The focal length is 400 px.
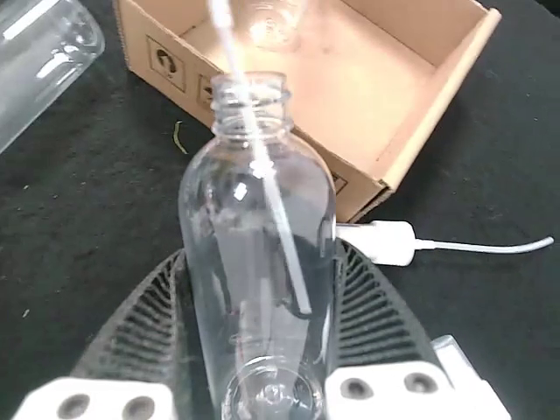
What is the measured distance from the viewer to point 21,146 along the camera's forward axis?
197 mm

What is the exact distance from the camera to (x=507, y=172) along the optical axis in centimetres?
25.7

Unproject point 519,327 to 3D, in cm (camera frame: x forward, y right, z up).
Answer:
(21.5, 13.2, -6.6)

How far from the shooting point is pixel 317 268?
5.29 inches

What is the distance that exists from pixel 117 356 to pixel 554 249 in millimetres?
251

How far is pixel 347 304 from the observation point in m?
0.122

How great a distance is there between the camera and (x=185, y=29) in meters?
0.237

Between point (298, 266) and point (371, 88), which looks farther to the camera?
point (371, 88)

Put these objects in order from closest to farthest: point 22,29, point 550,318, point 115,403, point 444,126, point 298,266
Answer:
point 115,403 → point 298,266 → point 22,29 → point 550,318 → point 444,126

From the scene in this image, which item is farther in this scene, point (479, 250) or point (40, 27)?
point (479, 250)

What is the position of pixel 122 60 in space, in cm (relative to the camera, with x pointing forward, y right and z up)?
(22.9, -8.7, 8.3)

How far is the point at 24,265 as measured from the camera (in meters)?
0.176

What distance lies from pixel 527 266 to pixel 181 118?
0.216m

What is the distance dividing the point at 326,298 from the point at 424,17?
0.694ft

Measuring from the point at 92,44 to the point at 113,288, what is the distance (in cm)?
13.1

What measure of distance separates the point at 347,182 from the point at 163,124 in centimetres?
10.8

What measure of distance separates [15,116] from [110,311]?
106mm

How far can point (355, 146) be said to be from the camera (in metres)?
0.237

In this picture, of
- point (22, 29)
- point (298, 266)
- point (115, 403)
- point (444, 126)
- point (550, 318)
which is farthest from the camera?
point (444, 126)

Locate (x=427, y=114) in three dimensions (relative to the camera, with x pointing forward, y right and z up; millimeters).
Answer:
(190, 73, 44)

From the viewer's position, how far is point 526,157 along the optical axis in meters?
0.266

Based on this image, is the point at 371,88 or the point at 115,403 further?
the point at 371,88

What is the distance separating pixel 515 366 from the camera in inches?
8.09
